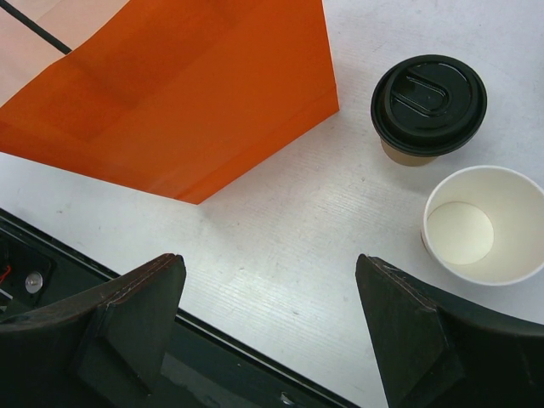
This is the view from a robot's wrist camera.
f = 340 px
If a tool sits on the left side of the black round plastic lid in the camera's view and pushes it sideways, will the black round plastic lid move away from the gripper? yes
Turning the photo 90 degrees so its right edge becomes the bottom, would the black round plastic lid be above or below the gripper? below
